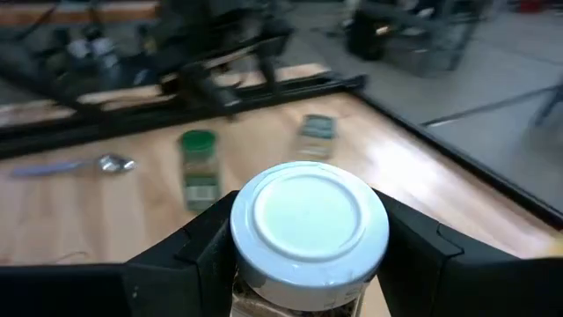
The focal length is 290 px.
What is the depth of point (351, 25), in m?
3.51
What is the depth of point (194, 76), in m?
0.32
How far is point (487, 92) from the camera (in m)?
3.00
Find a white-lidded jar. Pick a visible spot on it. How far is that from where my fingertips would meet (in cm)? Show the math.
Where the fingertips would meet: at (308, 206), depth ≈ 10.9 cm
White-lidded jar: at (310, 224), depth ≈ 7.5 cm
Forward = object depth − fingertip depth = 7.5 − 10.9 = -3.4 cm
Right of the fingertips ≈ -0.3 cm
Down from the fingertips ≈ -0.1 cm
Straight-line distance = √(forward² + right² + down²) = √((-3.4)² + (-0.3)² + (-0.1)²) = 3.4 cm
